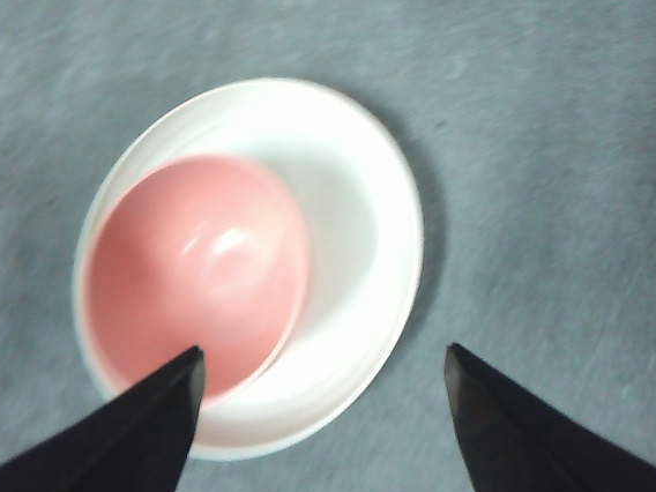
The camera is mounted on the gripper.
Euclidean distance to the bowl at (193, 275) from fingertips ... 20.2 centimeters
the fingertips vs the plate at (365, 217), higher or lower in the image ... lower
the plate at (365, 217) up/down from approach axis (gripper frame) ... 2.1 centimeters down
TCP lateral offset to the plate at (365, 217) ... 2.3 centimeters right
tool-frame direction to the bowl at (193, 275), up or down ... down
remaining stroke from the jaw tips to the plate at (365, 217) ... 16.6 centimeters
